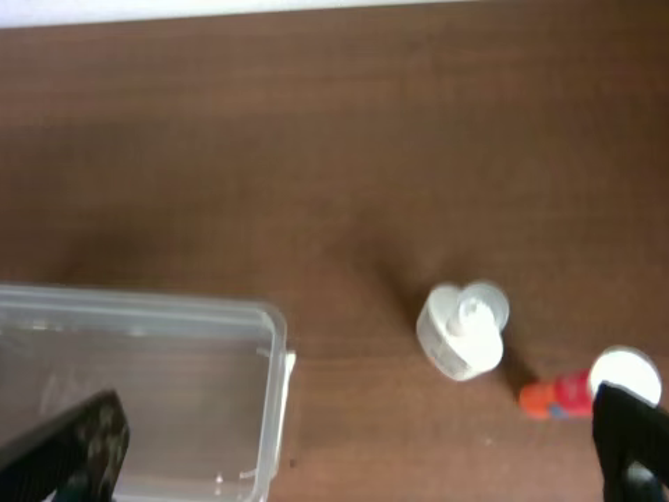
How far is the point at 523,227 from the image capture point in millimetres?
419

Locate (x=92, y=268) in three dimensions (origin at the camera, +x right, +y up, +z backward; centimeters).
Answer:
(-22.9, -1.6, -43.0)

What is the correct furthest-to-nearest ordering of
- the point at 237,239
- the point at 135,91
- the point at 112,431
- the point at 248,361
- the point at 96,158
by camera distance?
the point at 135,91 → the point at 96,158 → the point at 237,239 → the point at 248,361 → the point at 112,431

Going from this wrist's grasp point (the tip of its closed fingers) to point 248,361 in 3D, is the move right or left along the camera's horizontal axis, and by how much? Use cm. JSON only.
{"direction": "left", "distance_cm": 7.4}

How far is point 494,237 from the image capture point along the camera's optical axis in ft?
1.368

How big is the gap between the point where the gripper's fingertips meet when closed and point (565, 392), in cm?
23.8

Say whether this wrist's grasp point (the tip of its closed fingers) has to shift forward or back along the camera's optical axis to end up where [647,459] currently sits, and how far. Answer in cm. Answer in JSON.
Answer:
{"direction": "back", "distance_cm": 2.1}

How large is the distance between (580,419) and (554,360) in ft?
0.158

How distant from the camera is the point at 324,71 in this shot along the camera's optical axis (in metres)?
0.500

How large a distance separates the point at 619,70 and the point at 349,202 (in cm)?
33.2

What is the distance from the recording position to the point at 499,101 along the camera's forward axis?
18.61 inches

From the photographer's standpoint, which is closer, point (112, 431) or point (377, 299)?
point (112, 431)

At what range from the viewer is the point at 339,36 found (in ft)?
1.699

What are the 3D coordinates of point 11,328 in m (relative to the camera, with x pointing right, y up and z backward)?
(-0.293, -0.070, -0.412)

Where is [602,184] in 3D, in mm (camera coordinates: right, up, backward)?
(260, 64, -431)

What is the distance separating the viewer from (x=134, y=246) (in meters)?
0.435

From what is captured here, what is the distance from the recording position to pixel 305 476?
13.93 inches

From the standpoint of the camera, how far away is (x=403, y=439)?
1.177 feet

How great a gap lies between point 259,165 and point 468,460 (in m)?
0.328

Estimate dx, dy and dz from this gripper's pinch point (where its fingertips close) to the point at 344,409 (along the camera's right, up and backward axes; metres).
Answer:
(0.007, -0.095, -0.275)

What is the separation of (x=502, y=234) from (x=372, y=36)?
0.274 metres

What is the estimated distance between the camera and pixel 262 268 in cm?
41.9

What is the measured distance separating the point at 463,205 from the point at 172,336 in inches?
11.54

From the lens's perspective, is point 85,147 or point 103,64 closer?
point 85,147

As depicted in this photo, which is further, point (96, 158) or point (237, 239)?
point (96, 158)

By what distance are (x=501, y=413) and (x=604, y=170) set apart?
25.7 cm

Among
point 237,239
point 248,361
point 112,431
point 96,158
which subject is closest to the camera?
point 112,431
